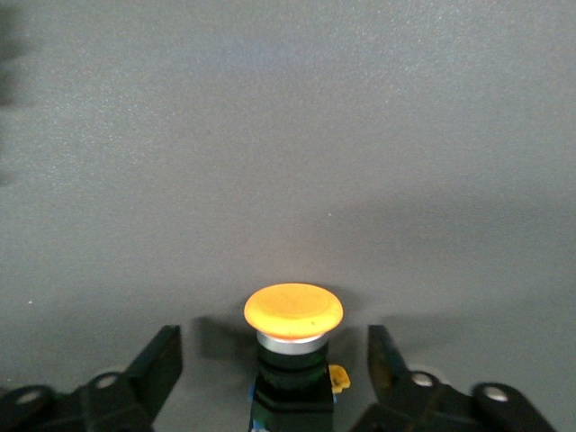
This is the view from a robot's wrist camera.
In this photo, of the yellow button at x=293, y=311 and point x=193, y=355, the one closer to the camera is the yellow button at x=293, y=311.
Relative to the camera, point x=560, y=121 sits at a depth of 5.8 inches.
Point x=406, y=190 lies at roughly 6.0 inches from the camera.
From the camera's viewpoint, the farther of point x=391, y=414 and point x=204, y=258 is point x=204, y=258.
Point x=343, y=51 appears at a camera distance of 5.7 inches.
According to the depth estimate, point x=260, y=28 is 5.6 inches from the camera.
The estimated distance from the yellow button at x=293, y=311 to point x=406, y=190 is 2.8 inches.
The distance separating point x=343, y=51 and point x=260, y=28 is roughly 1.4 inches.
